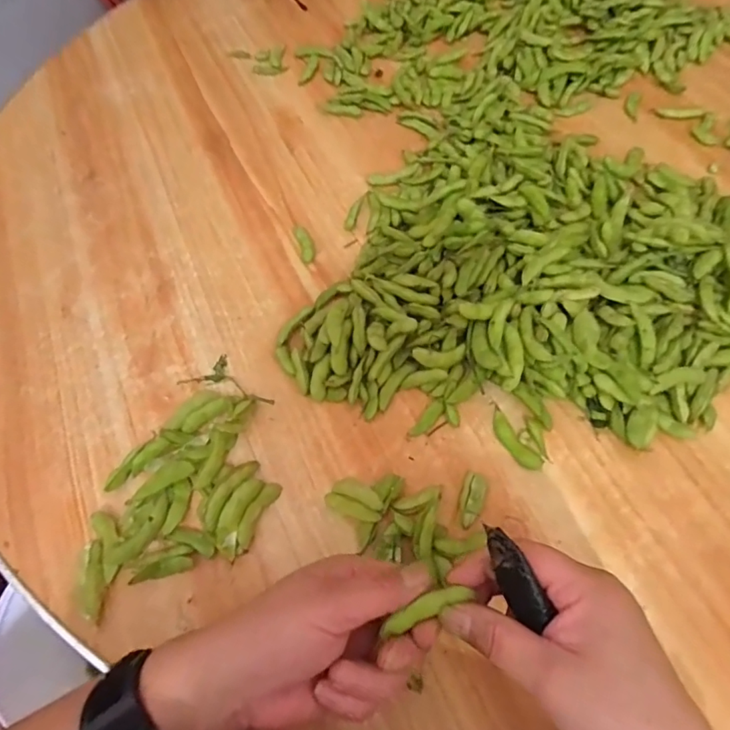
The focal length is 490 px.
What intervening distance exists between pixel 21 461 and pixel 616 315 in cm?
49.8

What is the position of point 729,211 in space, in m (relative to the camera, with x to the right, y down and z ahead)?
(0.340, -0.143, 0.454)

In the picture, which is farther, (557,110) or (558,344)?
(557,110)

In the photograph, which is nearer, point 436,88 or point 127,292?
point 127,292

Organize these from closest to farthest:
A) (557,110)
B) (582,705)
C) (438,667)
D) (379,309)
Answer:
(582,705), (438,667), (379,309), (557,110)

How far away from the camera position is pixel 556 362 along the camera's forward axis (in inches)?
14.57

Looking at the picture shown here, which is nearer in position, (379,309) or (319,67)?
(379,309)

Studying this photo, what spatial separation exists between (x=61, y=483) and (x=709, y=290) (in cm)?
55.9

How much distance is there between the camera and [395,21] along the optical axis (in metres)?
0.65

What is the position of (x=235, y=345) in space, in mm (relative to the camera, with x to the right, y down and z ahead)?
(-118, -18, 440)

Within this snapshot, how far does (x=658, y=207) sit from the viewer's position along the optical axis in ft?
1.47

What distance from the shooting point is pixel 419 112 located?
580 millimetres

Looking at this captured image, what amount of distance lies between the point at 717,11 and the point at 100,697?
960 millimetres

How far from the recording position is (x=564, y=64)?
22.81 inches

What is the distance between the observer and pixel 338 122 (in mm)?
584

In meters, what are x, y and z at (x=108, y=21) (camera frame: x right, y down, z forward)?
(-0.380, -0.510, 0.722)

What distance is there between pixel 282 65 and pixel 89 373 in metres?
0.47

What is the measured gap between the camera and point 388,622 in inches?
9.88

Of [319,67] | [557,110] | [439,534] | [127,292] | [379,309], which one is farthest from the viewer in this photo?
[319,67]

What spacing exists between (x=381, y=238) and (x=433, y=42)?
0.36 m

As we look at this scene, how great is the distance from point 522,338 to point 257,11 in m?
0.67

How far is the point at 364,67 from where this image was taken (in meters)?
0.63

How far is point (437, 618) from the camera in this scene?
0.827ft
